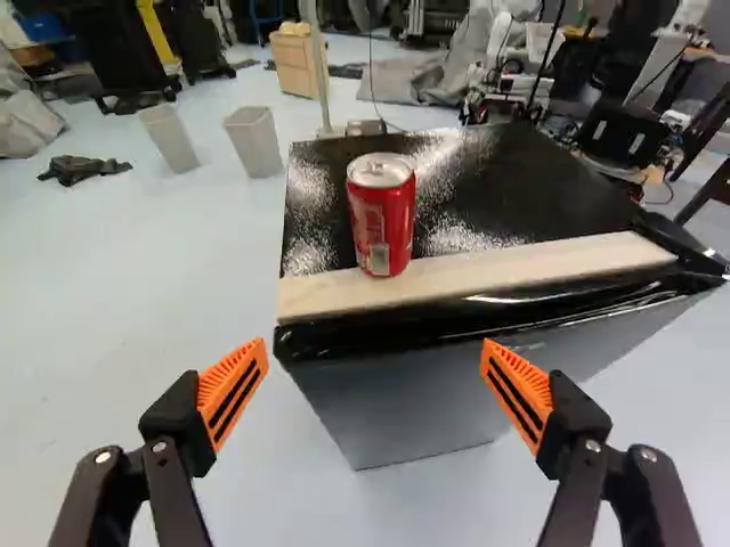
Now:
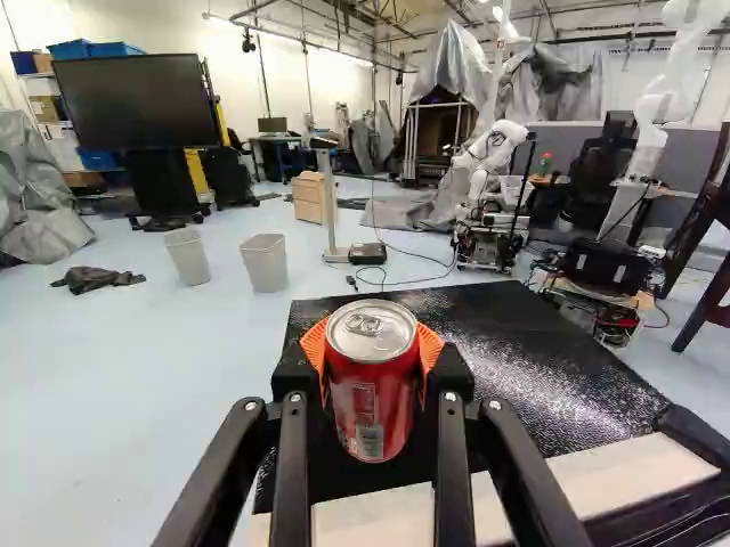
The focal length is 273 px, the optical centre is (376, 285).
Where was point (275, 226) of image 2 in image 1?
[258, 100]
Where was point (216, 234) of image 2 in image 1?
[193, 111]
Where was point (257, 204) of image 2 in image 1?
[233, 75]
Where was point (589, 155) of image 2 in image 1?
[633, 1]
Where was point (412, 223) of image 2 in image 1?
[417, 95]
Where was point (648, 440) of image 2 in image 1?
[619, 235]
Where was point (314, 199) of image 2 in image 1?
[300, 64]
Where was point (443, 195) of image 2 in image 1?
[455, 54]
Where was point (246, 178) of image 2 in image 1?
[216, 39]
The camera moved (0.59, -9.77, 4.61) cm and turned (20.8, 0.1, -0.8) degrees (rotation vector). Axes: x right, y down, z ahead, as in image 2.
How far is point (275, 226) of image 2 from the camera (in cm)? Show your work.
In image 1: (258, 100)
Lens distortion: small
Without the rotation = (258, 100) rotated by (-20.8, -0.1, 0.8) degrees = (277, 219)
Shift in y = 219 - 226 = -7 px, too small to triangulate
Depth ≈ 362.1 cm
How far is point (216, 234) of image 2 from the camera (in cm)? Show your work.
In image 1: (193, 111)
Lens distortion: small
Without the rotation = (193, 111) rotated by (-20.8, -0.1, 0.8) degrees = (219, 226)
Shift in y = 226 - 234 = -8 px, too small to triangulate
Depth ≈ 333.3 cm
